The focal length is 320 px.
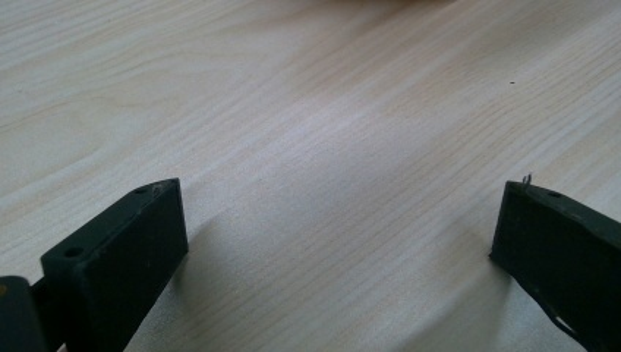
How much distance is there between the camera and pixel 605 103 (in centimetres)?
12.2

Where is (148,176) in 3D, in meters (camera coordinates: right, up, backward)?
(-0.057, 0.000, -0.111)

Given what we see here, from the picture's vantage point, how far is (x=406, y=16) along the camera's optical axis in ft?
0.470

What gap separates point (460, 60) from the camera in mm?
132

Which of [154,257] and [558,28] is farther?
[558,28]

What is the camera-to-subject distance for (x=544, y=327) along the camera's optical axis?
9.0cm

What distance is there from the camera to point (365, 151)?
114 millimetres

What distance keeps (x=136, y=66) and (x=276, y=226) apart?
0.093m

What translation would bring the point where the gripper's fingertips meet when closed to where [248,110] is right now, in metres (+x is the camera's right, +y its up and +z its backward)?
(-0.034, 0.033, -0.009)

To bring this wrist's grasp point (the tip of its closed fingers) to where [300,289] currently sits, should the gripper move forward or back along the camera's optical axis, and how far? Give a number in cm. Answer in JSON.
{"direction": "back", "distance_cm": 1.9}

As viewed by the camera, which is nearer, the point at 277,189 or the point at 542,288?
the point at 542,288

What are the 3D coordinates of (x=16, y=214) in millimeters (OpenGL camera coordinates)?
(-99, -13, -106)

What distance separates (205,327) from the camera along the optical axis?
0.091m

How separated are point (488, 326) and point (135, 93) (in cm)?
14.8

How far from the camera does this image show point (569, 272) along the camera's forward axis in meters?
0.067

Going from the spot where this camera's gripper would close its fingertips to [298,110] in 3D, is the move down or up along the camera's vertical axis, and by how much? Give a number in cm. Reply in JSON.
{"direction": "up", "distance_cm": 3.3}

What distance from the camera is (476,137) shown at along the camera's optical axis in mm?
116

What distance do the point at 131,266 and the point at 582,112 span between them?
0.156 metres

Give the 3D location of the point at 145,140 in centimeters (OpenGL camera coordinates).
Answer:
(-6.1, 1.3, -11.8)

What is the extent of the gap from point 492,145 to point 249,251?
0.093 meters

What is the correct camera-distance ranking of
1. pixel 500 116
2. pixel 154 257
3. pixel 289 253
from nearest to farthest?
pixel 154 257
pixel 289 253
pixel 500 116

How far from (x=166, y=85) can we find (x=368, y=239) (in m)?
0.100

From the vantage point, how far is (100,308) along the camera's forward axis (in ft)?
0.186

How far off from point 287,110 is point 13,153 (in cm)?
10.2

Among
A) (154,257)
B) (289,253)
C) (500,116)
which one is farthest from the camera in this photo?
(500,116)

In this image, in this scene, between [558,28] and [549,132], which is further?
[558,28]

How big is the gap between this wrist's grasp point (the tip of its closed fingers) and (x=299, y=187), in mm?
15
